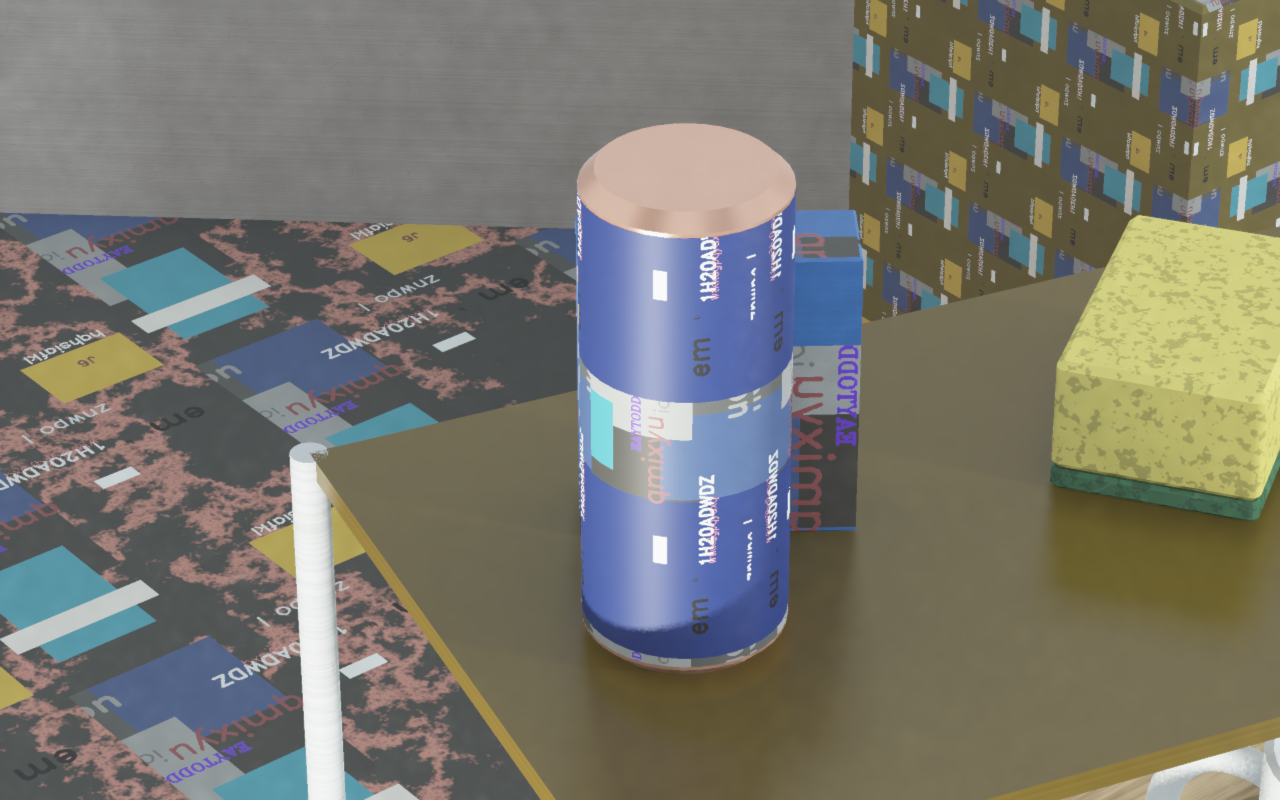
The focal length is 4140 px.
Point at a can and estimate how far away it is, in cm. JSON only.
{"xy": [685, 395], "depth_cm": 100.3}
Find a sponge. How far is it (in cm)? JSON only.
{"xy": [1175, 373], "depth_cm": 110.0}
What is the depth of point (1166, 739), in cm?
102.7
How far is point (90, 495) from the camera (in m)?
3.615
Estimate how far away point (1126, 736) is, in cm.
102.8
